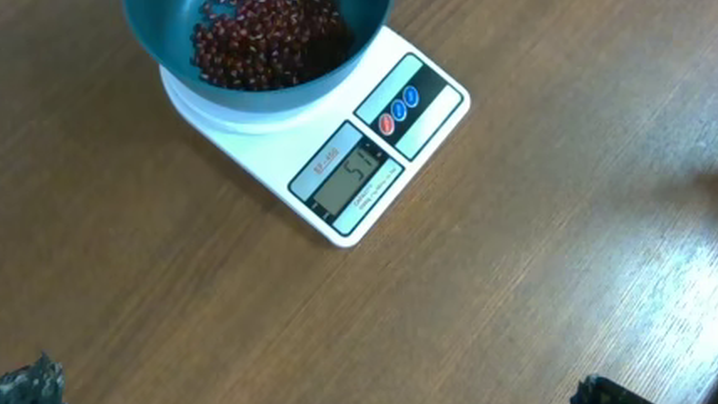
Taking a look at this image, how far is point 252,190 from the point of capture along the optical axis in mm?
401

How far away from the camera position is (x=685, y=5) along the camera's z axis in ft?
1.54

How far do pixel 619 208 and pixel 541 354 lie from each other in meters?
0.13

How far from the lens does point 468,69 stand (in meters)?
0.44

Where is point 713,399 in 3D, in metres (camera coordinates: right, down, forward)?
(0.242, 0.136, 0.383)

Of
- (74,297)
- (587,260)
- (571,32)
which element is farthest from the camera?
(571,32)

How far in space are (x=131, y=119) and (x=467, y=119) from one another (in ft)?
0.85

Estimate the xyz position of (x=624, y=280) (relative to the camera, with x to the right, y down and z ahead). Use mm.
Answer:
(190, 57, 402)

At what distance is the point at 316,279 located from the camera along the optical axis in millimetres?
386

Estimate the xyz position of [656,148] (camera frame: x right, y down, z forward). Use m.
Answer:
(0.228, -0.041, 0.432)

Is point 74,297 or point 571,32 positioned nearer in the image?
point 74,297

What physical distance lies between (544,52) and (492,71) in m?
0.05

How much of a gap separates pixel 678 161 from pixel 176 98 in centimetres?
38.1

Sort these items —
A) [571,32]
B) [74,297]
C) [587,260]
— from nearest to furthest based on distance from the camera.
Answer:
1. [74,297]
2. [587,260]
3. [571,32]

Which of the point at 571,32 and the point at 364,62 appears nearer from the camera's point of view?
the point at 364,62

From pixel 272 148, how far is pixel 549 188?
0.21 metres

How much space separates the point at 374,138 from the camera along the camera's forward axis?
15.71 inches

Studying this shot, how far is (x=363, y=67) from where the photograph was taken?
1.336 ft

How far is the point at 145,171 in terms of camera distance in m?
0.40

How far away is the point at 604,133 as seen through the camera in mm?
433

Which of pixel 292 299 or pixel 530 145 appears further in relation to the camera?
pixel 530 145

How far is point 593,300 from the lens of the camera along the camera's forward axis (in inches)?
15.58

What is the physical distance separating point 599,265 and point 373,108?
0.655 ft
